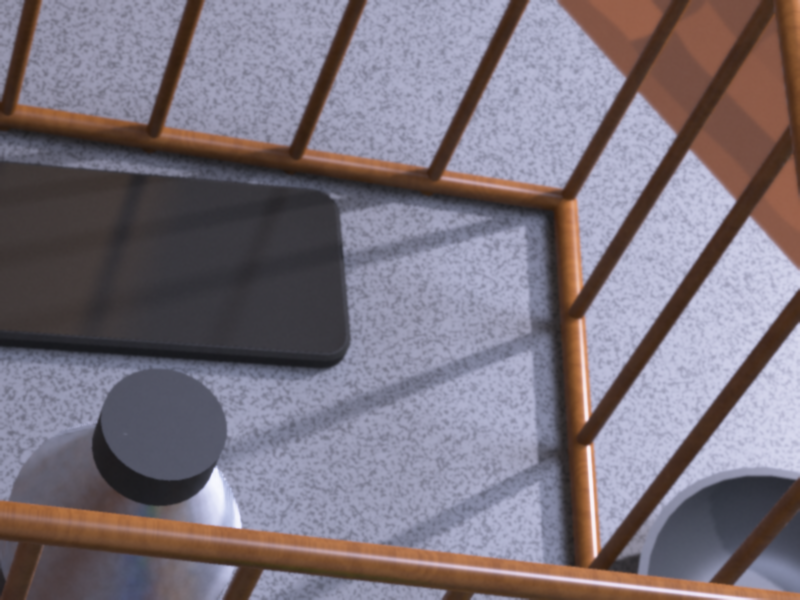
(1) What's the depth to the surface at <185, 33>?
Solution: roughly 29.8 inches
(2) What's the depth to the surface at <425, 535>?
Solution: roughly 29.9 inches
(3) What's the depth to the surface at <396, 165>?
Solution: roughly 32.4 inches
(4) What's the depth to the surface at <218, 183>?
Solution: roughly 31.5 inches
